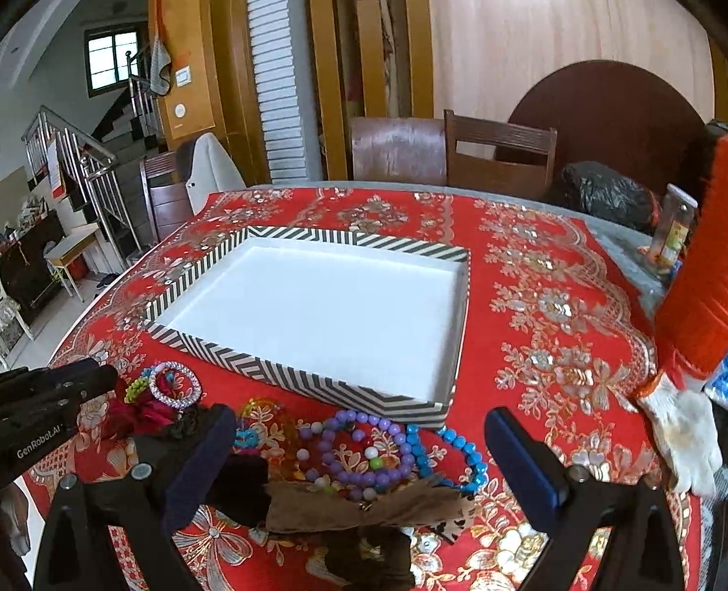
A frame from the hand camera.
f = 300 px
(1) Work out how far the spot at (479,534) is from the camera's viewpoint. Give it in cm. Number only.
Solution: 14.2
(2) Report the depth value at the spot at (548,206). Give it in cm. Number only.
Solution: 58.0
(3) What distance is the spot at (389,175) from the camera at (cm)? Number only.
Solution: 104.9
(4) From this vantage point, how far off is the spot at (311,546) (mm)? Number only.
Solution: 143
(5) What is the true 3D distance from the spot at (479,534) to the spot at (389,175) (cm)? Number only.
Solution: 108.6
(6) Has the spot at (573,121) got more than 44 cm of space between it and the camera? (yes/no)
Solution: Yes
